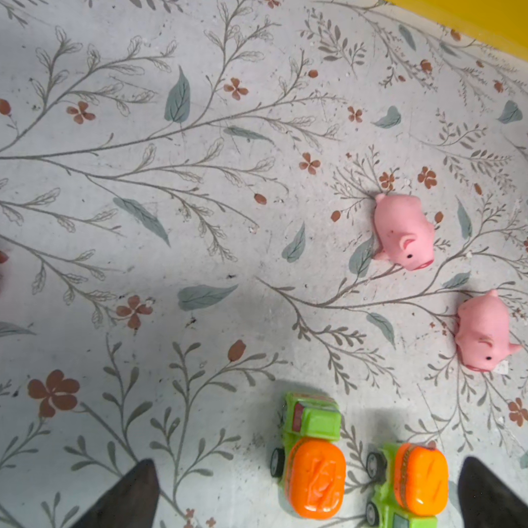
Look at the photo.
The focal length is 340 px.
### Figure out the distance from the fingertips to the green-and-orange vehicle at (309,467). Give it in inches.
2.4

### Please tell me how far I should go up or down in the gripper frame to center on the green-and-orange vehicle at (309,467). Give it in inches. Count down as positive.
1.9

